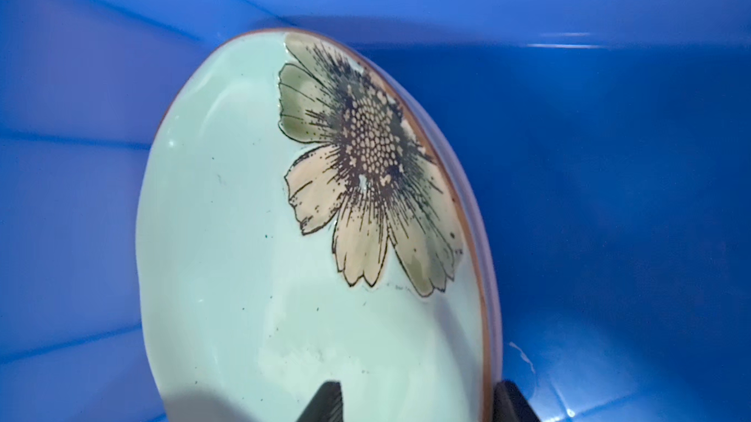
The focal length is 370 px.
### With the camera turning rightward, would whatever is at the centre of the current view leave the shot earlier or later than the plate seen at x=249, y=244?
Later.

### Sweeping sideways from the photo's centre, which direction gets you to the plate seen at x=249, y=244 before you hit the edge, right or left?
Left.

### Is it false that the bin seen at x=67, y=102 sits right of the photo's centre?
Yes.

